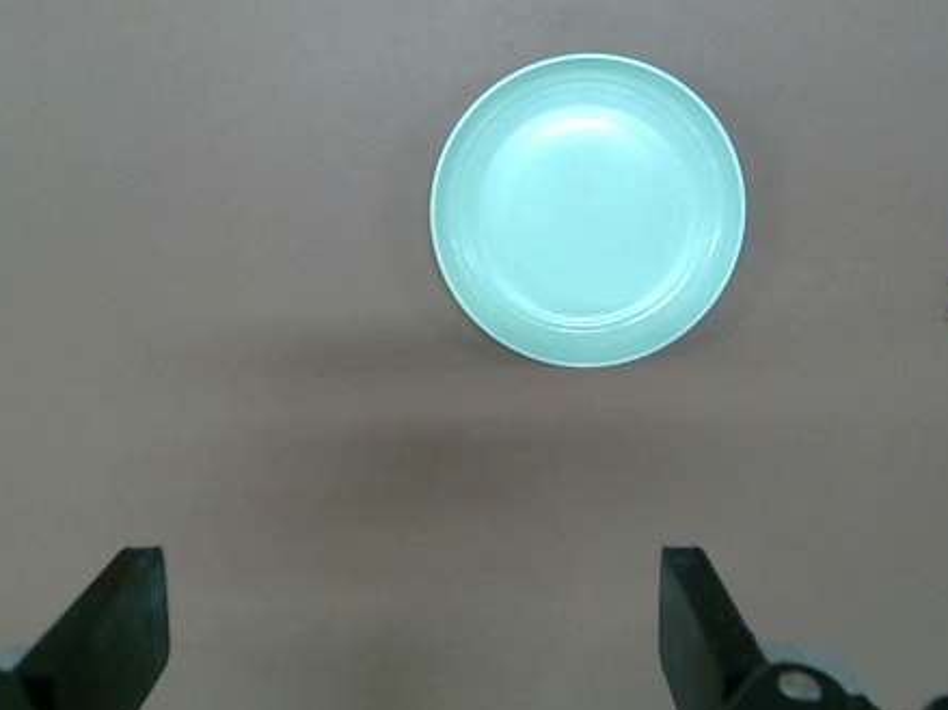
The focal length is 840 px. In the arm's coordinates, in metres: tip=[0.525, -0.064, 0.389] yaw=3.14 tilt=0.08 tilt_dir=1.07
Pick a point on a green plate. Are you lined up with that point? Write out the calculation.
Green plate: at (588, 186)
Spot straight below the gripper: (474, 255)
Error right in the image ≈ 0.074 m
Error up in the image ≈ 0.041 m
Image right, in the arm's axes = (cos(yaw), sin(yaw)) = (cos(3.14), sin(3.14)) = (-1.000, 0.002)
Image up, in the arm's axes = (-sin(yaw), cos(yaw)) = (-0.002, -1.000)
Move = error right × image right + error up × image up = 0.074 × (-1.000, 0.002) + 0.041 × (-0.002, -1.000) = (-0.074, -0.041) m
New position = tip + move = (0.525, -0.064) + (-0.074, -0.041) = (0.451, -0.105) m
Distance to move = √((-0.074)² + (-0.041)²) = 0.085 m
Lined up (within 0.02 m)? 0.085 ≥ 0.02, so no
